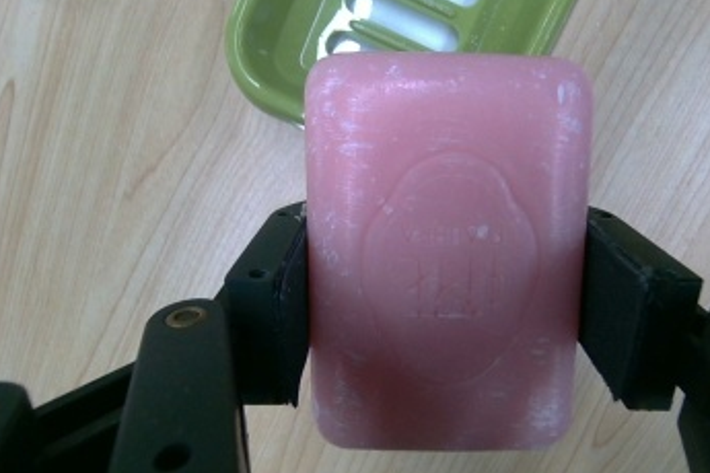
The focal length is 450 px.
Operator: Exceeds 1 inch in width: the pink soap bar at (449,132)? Reply YES or NO.
Robot: YES.
Operator: Which is closest to the camera between the pink soap bar at (449,132) and the green soap dish at (301,21)?
Robot: The pink soap bar.
Operator: Not the pixel distance, the real one: how far is the green soap dish at (301,21) from the pink soap bar at (449,132)?
Robot: About 4 inches.
Operator: How long is the pink soap bar at (449,132) at its longest point?
Robot: About 3 inches.
